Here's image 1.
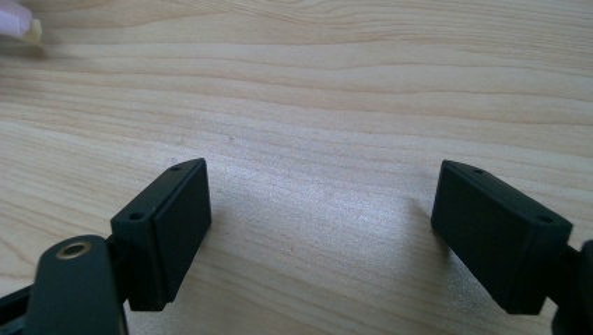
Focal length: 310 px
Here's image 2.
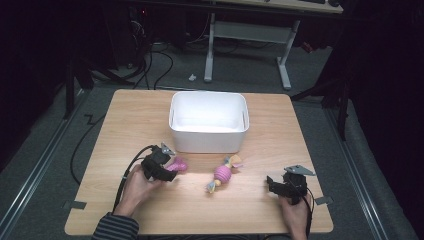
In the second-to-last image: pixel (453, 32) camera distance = 144 millimeters
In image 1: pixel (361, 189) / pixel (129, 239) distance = 73 millimeters
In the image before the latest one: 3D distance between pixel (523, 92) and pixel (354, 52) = 73 millimeters
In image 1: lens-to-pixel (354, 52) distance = 138 millimeters
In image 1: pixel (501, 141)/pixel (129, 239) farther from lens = Pixel (501, 141)
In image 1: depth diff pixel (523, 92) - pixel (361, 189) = 21 millimeters
